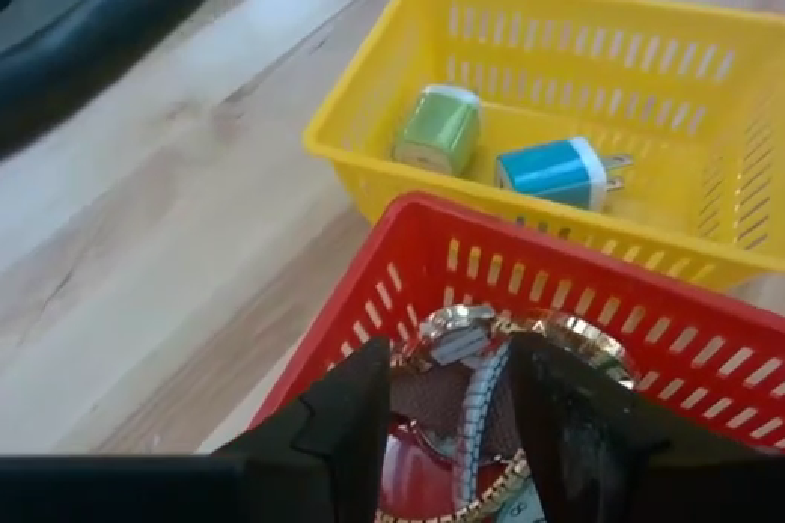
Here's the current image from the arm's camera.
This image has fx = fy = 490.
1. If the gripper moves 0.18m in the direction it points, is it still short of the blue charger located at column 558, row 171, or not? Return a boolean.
False
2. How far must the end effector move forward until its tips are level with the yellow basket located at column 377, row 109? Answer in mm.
112mm
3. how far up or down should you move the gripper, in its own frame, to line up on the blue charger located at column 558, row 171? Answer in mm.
Up by 29mm
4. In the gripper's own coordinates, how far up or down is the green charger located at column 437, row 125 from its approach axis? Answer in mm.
Up by 43mm
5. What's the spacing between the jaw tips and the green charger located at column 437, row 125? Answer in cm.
11.7cm
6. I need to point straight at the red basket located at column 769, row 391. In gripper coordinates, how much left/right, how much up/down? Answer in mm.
Right by 88mm / down by 20mm
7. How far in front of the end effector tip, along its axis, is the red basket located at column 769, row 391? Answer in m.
0.016m
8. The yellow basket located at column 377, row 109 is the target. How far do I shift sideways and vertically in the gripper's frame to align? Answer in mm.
Left by 24mm / up by 50mm
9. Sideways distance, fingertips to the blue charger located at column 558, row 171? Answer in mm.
Right by 44mm
